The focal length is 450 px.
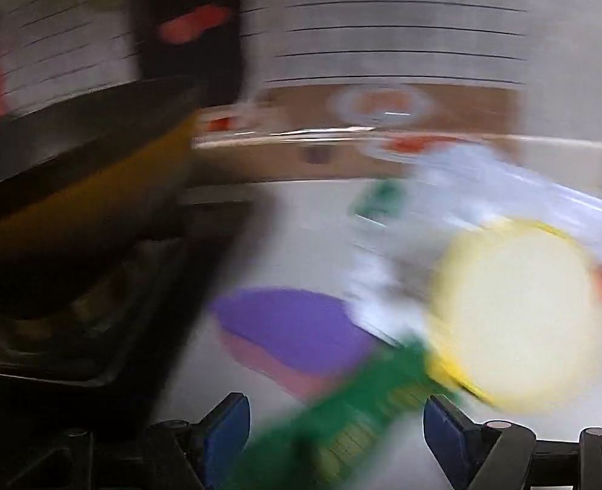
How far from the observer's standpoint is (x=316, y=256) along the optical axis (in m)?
0.421

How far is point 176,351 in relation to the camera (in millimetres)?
316

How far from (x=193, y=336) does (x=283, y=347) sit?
3.73 inches

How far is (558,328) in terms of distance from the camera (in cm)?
24.0

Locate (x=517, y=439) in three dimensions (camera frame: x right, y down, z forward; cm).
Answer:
(4.5, 4.0, 8.1)

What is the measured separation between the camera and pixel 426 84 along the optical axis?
51.0 cm

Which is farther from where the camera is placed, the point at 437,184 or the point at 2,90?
the point at 2,90

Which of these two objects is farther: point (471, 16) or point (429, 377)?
point (471, 16)

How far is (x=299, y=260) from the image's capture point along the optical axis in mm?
415

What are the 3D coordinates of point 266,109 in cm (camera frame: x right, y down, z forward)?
(-4.5, -17.1, 55.1)

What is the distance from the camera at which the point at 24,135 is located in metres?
0.432

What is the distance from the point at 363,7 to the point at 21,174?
428 mm

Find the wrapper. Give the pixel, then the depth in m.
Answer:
(348, 431), 0.220 m

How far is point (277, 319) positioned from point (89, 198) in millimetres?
144

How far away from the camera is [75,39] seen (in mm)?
523

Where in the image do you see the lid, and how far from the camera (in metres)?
(518, 316), 0.243 metres

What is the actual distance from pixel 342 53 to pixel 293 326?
14.20 inches

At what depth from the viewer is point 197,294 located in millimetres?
377

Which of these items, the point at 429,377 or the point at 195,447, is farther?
the point at 429,377
